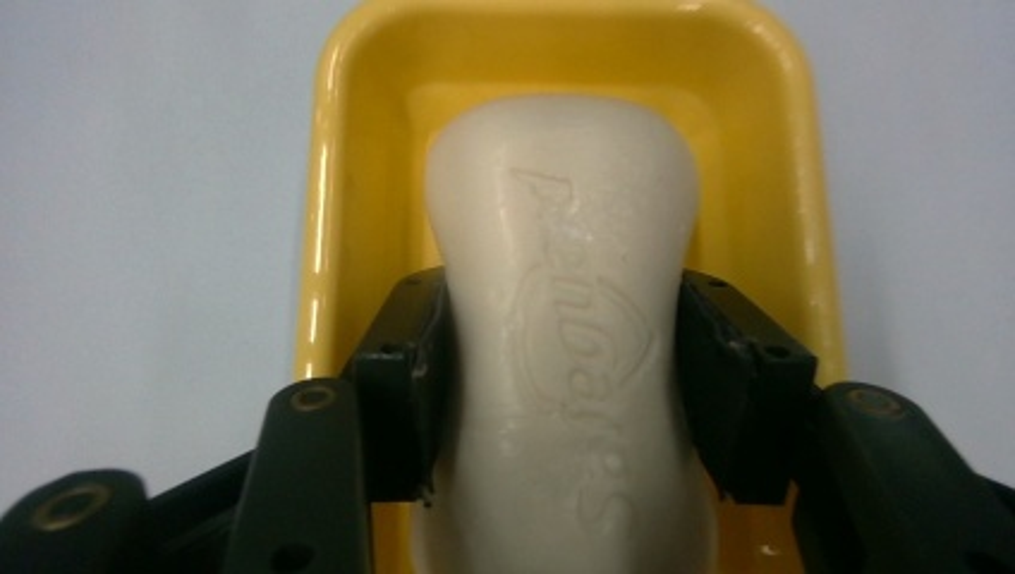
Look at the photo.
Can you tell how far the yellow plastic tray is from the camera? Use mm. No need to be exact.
105 mm
